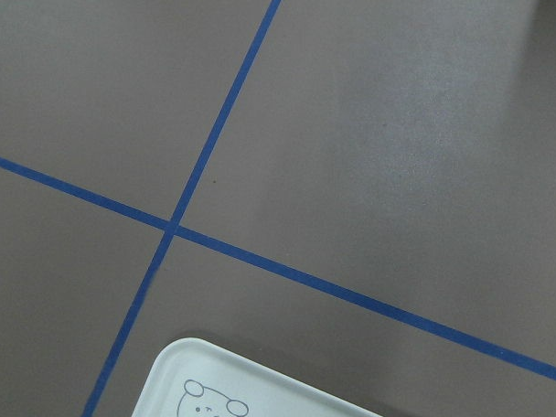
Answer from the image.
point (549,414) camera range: 33.2 cm
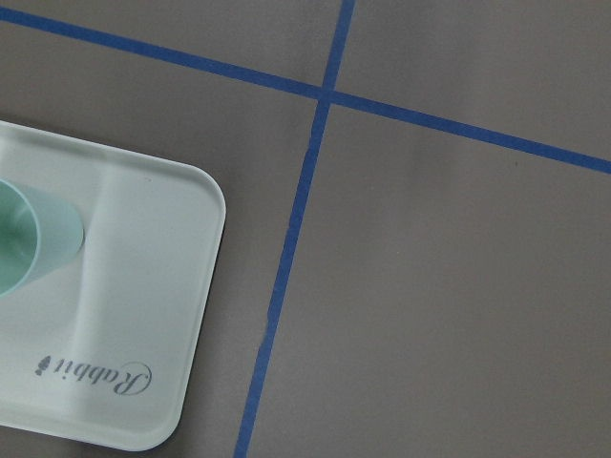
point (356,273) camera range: 35.3 cm
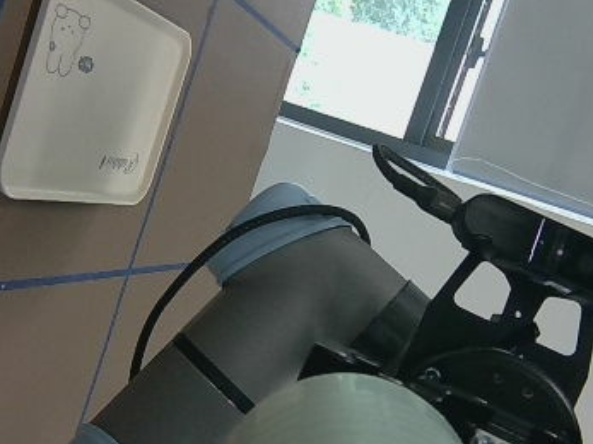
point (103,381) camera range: 110.7 cm
